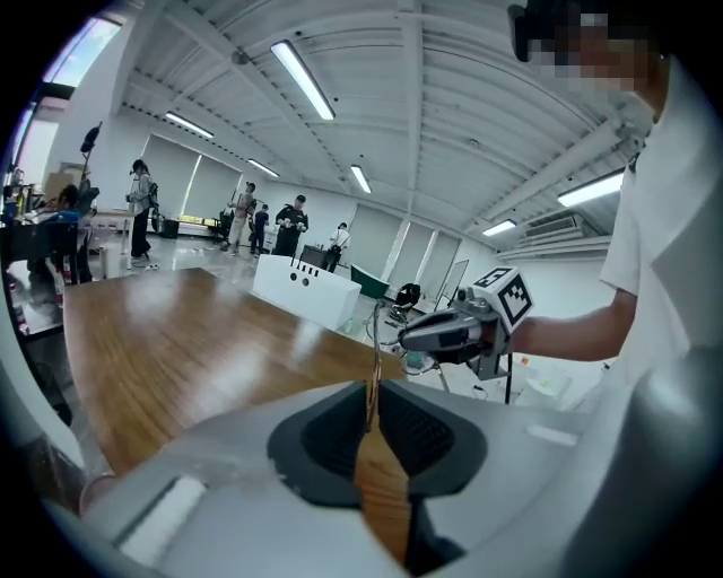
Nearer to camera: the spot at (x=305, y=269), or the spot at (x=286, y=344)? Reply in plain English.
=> The spot at (x=286, y=344), by the look of it.
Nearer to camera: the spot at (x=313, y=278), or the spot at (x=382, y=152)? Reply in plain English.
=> The spot at (x=313, y=278), by the look of it.
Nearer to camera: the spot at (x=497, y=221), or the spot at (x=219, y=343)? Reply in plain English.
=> The spot at (x=219, y=343), by the look of it.
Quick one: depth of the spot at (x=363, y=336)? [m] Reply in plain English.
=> 2.39 meters.
